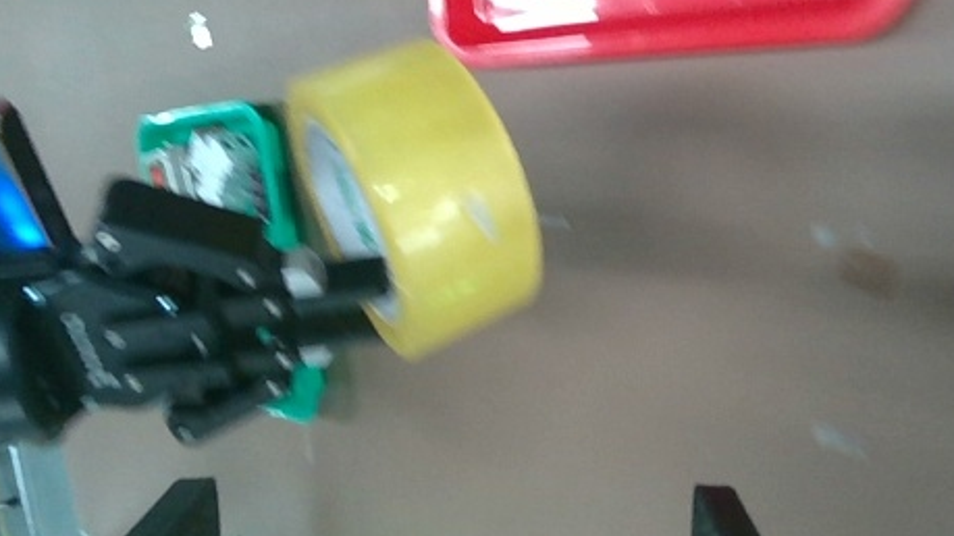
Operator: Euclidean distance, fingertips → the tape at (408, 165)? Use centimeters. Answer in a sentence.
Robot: The distance separating the tape at (408, 165) from the fingertips is 14.4 cm.
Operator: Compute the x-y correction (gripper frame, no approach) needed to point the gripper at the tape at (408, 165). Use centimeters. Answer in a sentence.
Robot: To center the tape at (408, 165) on the tool axis, the gripper moves 2.6 cm left and 6.1 cm up.
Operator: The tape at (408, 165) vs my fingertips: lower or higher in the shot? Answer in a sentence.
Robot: In the shot, the tape at (408, 165) appears higher than the fingertips.
